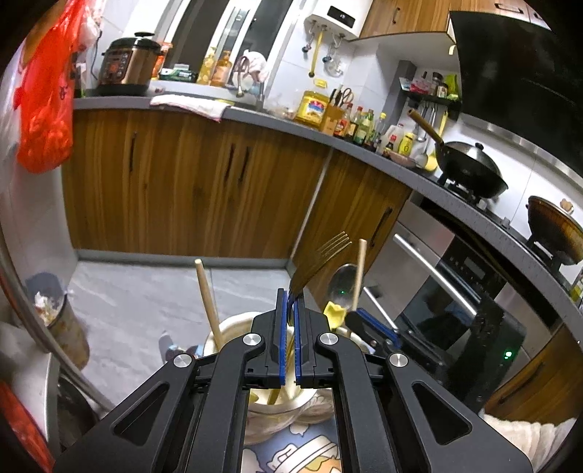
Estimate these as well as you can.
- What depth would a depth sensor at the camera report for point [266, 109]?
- roughly 113.7 cm
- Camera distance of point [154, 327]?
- roughly 73.4 cm
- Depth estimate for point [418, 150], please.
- roughly 110.3 cm
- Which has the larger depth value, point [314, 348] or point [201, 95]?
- point [201, 95]
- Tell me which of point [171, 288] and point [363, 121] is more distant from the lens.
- point [363, 121]
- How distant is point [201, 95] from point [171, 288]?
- roughly 109.3 cm
